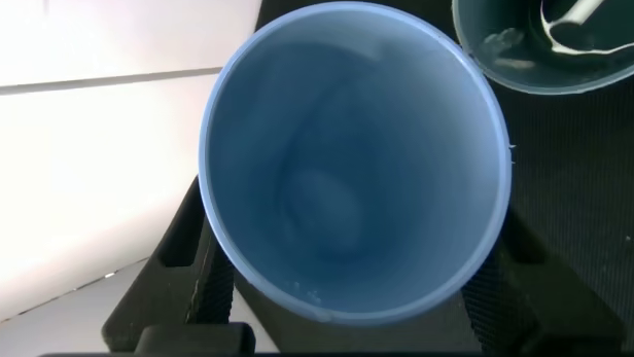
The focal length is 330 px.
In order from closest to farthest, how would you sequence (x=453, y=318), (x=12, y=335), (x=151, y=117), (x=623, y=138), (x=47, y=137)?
(x=623, y=138), (x=453, y=318), (x=47, y=137), (x=151, y=117), (x=12, y=335)

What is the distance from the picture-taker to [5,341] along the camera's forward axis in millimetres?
482

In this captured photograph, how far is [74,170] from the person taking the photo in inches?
14.45

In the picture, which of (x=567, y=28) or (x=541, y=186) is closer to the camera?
(x=567, y=28)

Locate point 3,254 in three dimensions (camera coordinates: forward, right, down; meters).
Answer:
(0.396, -0.388, 0.094)

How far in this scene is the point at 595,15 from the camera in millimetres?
171

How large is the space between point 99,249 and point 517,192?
1.848 ft

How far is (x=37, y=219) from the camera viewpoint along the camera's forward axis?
389 mm

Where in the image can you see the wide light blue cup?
(356, 158)

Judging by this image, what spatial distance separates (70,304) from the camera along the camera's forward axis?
536 mm

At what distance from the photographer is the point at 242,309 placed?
1.983 ft

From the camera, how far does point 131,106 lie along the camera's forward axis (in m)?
0.349

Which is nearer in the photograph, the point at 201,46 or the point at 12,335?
the point at 201,46

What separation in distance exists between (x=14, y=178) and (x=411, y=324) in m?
0.426

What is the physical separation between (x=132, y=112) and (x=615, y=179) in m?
0.408

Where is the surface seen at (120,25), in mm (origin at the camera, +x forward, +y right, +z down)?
(281, -170, -133)

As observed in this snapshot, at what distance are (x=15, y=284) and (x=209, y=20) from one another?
1.502 ft

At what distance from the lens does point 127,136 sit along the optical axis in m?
0.375
